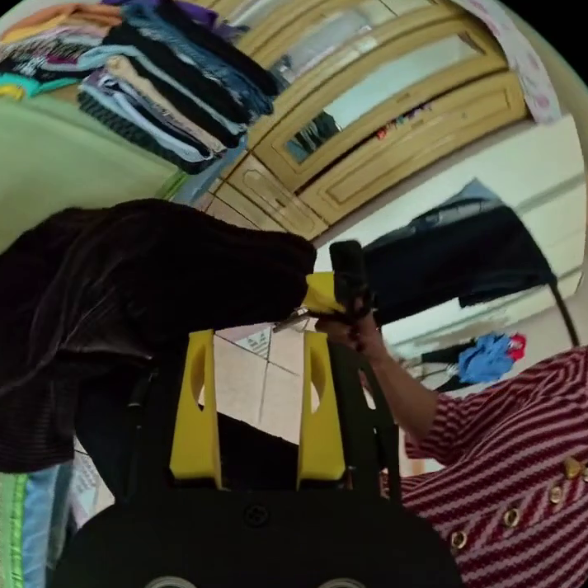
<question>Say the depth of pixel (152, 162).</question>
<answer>39.9 cm</answer>
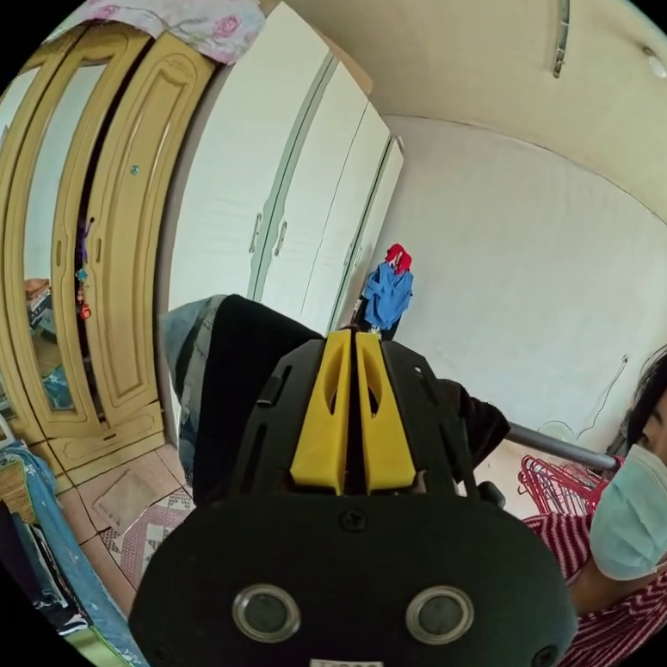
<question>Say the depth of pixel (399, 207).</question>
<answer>210.7 cm</answer>
